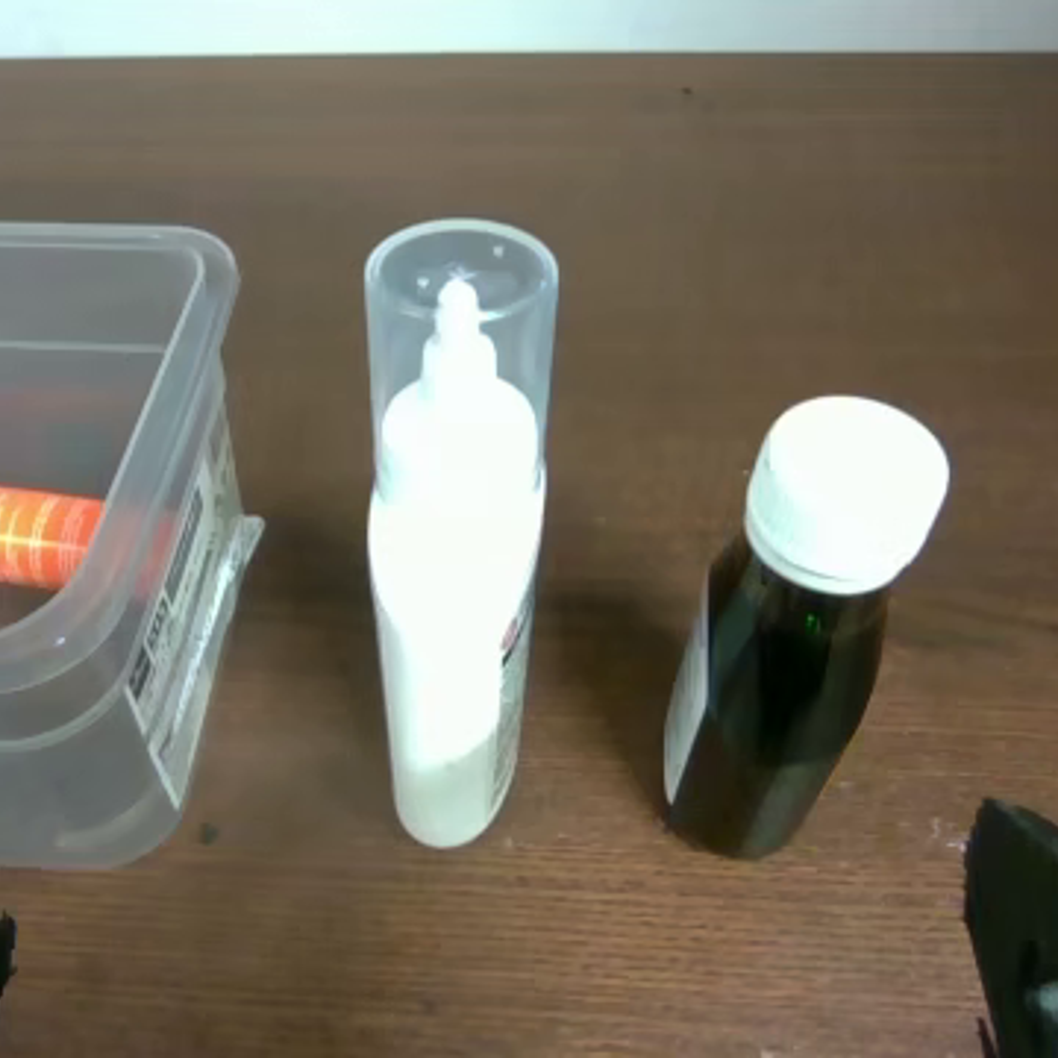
Can you estimate how wide the dark green bottle at 847,483 actually is? Use m. A rough figure will do. Use a full sentence.
Answer: For the dark green bottle at 847,483, the width is 0.03 m.
